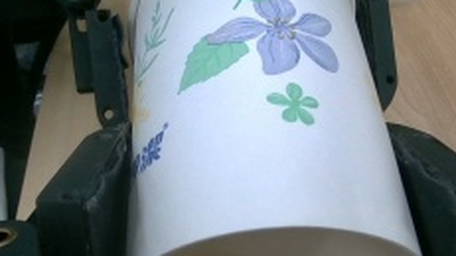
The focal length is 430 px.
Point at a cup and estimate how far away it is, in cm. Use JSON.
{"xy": [257, 140], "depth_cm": 7.2}
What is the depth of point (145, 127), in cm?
8.7
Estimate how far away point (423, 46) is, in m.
0.29
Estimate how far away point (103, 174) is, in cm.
7.5
